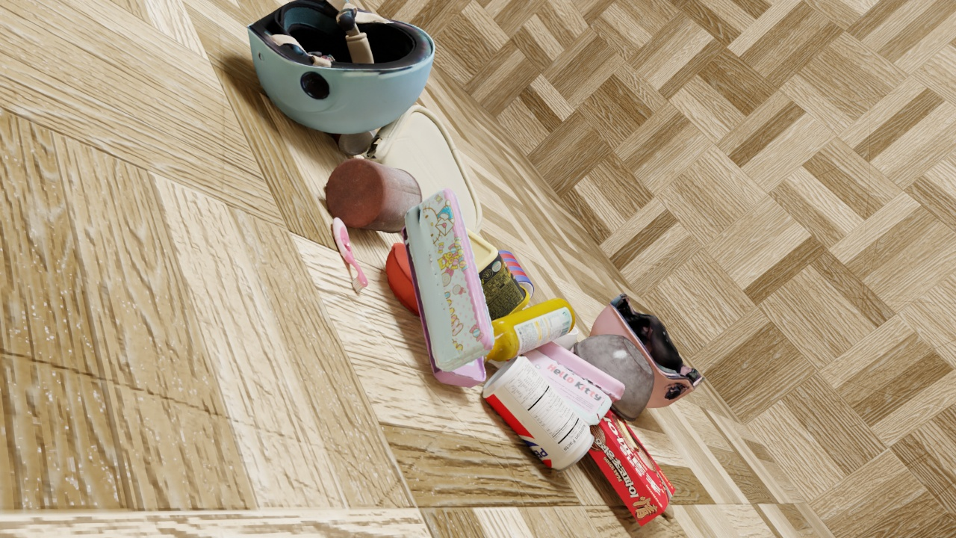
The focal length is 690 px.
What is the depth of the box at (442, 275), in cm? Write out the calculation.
Opposite edges: (428, 197), (471, 387)
Actual span ≈ 22.2 cm
Span in the image = √((471 − 428)² + (387 − 197)²) = 195 px
Distance = focal length × actual span ÷ span in the image = 690 × 22.2 ÷ 195 = 78.6 cm
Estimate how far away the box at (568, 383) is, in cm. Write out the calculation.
Opposite edges: (530, 351), (604, 416)
Actual span ≈ 13.4 cm
Span in the image = √((604 − 530)² + (416 − 351)²) = 98 px
Distance = focal length × actual span ÷ span in the image = 690 × 13.4 ÷ 98 = 94.3 cm
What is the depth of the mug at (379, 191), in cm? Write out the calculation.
Opposite edges: (325, 195), (421, 195)
Actual span ≈ 12.6 cm
Span in the image = 421 − 325 = 96 px
Distance = focal length × actual span ÷ span in the image = 690 × 12.6 ÷ 96 = 90.6 cm
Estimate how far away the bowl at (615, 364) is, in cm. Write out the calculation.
Opposite edges: (588, 336), (640, 414)
Actual span ≈ 14.2 cm
Span in the image = √((640 − 588)² + (414 − 336)²) = 94 px
Distance = focal length × actual span ÷ span in the image = 690 × 14.2 ÷ 94 = 104.2 cm
